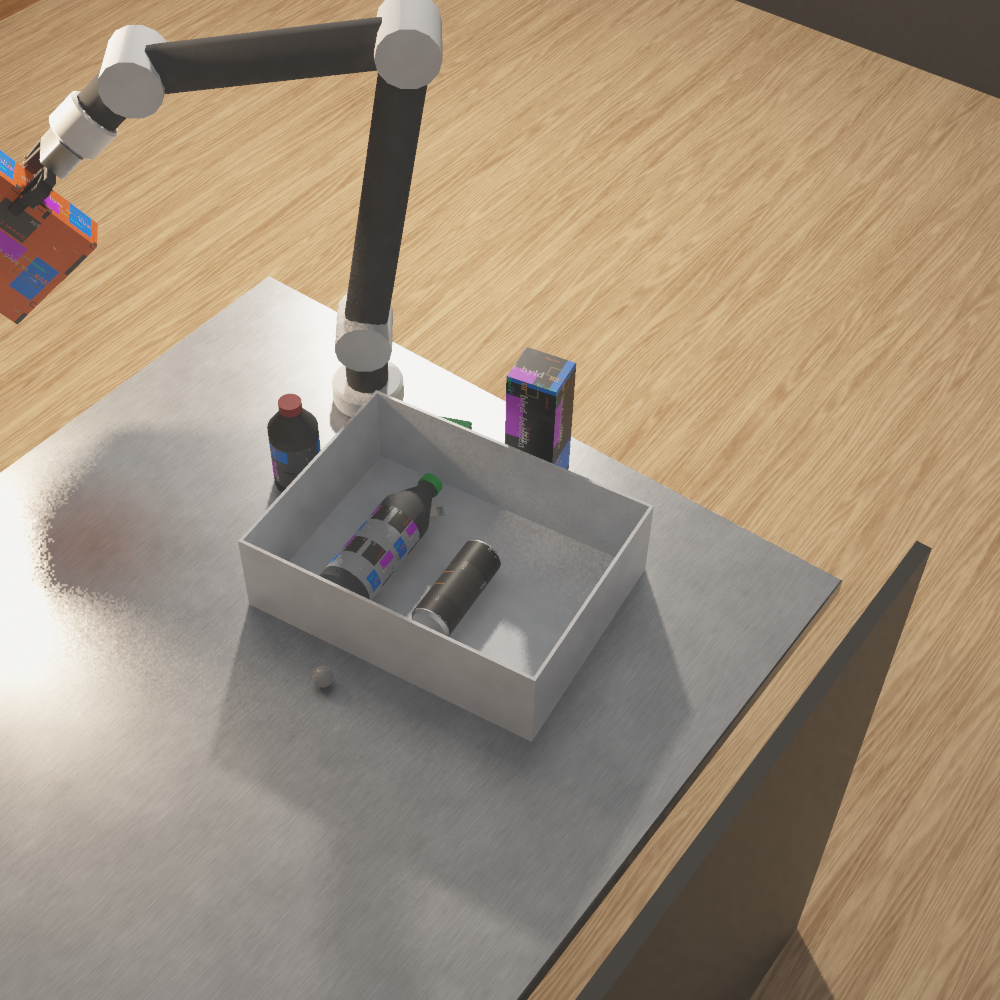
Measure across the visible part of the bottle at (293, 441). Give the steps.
Actual size ≈ 6.5 cm
Edge pixels: (269, 444), (319, 438)
Apparent size = √((319 − 269)² + (444 − 438)²) = 50 px
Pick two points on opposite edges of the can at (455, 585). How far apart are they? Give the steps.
Actual size ≈ 5.2 cm
Edge pixels: (441, 575), (475, 600)
Apparent size = √((475 − 441)² + (600 − 575)²) = 42 px
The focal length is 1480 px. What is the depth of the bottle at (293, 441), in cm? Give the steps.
Depth = focal length × actual size / apparent size = 1480 × 6.5 / 50 = 192.4 cm
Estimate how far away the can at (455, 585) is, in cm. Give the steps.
Depth = focal length × actual size / apparent size = 1480 × 5.2 / 42 = 183.2 cm
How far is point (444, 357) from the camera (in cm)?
343.0
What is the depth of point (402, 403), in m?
1.91
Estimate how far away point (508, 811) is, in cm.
164.5
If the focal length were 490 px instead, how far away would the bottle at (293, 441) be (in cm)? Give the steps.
Depth = focal length × actual size / apparent size = 490 × 6.5 / 50 = 63.7 cm
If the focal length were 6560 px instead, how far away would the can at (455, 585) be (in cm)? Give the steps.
Depth = focal length × actual size / apparent size = 6560 × 5.2 / 42 = 812.2 cm
